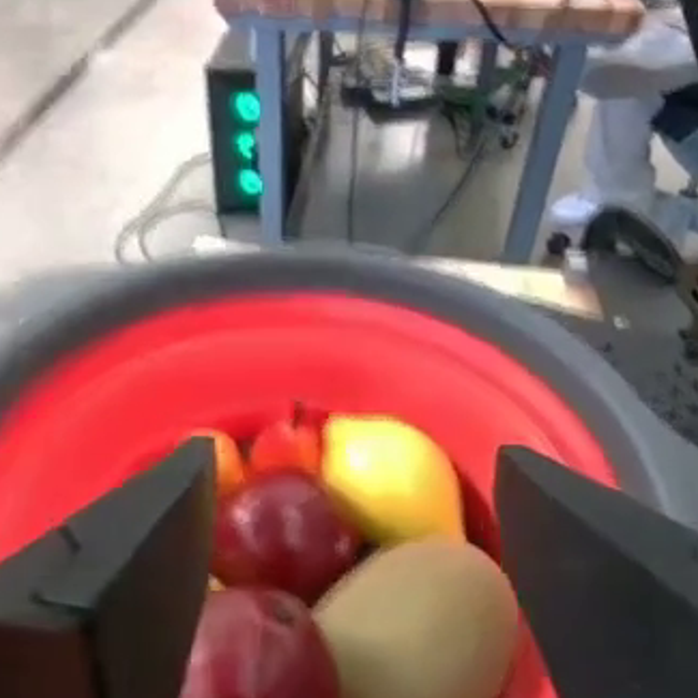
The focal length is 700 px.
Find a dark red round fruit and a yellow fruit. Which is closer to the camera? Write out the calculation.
Dark red round fruit: at (286, 544), depth ≈ 19.7 cm
Yellow fruit: at (387, 467), depth ≈ 21.7 cm
Comparison: 19.7 < 21.7
Closer: dark red round fruit
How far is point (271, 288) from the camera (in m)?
0.24
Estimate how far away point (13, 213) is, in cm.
220.4
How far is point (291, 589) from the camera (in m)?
0.20
